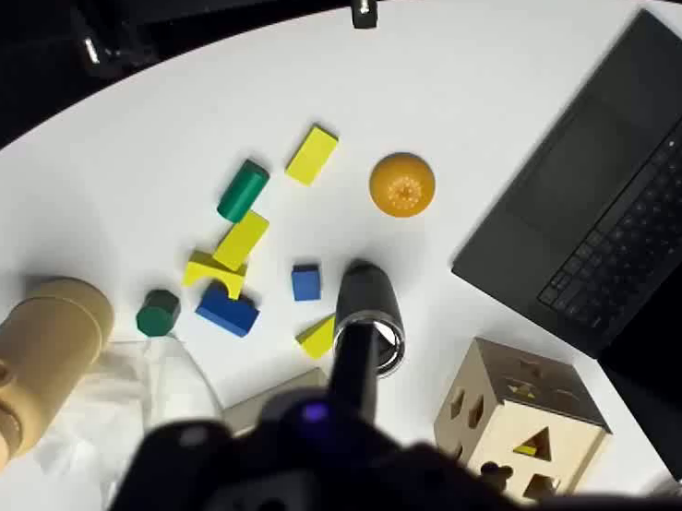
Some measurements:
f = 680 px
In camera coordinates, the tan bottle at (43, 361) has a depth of 66.7 centimeters.
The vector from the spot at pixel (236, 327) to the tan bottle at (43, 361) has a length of 19.4 centimeters.
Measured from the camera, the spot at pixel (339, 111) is 72.6 centimeters away.
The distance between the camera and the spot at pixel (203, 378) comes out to 83.7 centimeters.
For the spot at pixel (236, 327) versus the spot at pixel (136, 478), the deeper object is the spot at pixel (236, 327).
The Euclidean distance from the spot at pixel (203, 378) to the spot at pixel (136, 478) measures 75.5 centimeters.
